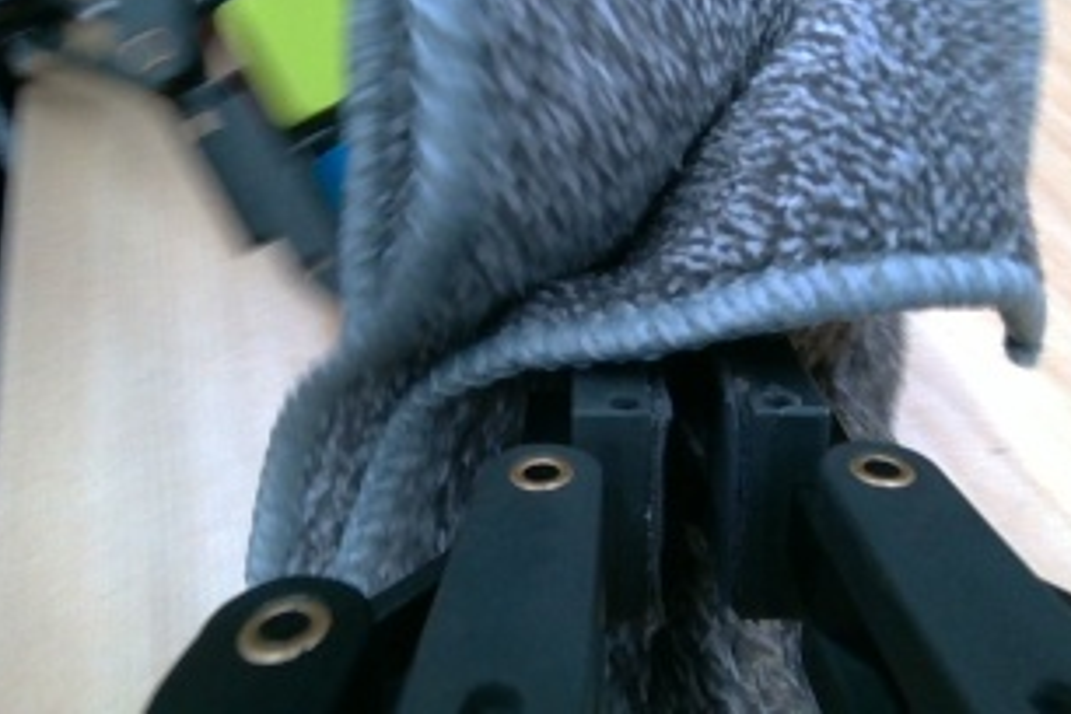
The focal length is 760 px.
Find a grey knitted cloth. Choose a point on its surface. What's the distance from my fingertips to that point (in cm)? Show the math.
Where the fingertips would meet: at (664, 338), depth ≈ 11.2 cm
Grey knitted cloth: at (649, 138), depth ≈ 8.5 cm
Ahead = object depth - fingertip depth = 8.5 - 11.2 = -2.7 cm
Right of the fingertips ≈ -0.4 cm
Down from the fingertips ≈ -2.4 cm
Distance = sqrt(ahead^2 + right^2 + down^2) = sqrt((-2.7)^2 + (-0.4)^2 + (-2.4)^2) = 3.6 cm
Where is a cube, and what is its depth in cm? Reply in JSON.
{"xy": [295, 33], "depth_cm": 11.2}
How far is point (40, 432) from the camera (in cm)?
18.5
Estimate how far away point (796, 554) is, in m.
0.075
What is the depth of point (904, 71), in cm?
8.7
